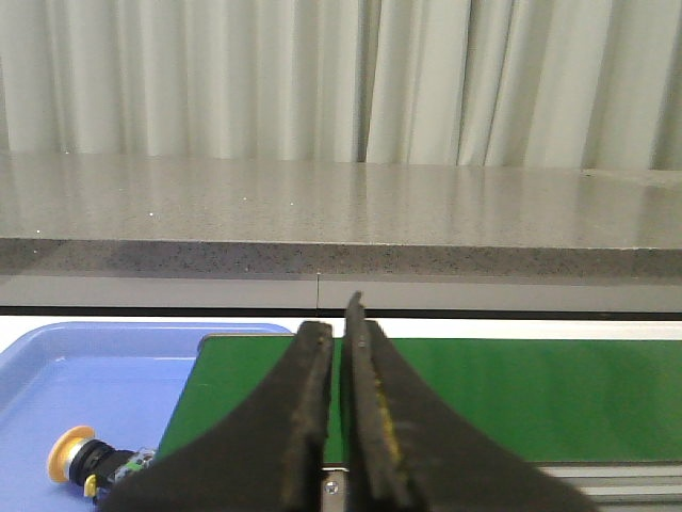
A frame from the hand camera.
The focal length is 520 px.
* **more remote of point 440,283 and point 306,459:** point 440,283
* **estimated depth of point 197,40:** 1.10 m
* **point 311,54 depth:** 1.12 m
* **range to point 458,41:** 1.10 m
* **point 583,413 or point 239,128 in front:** point 583,413
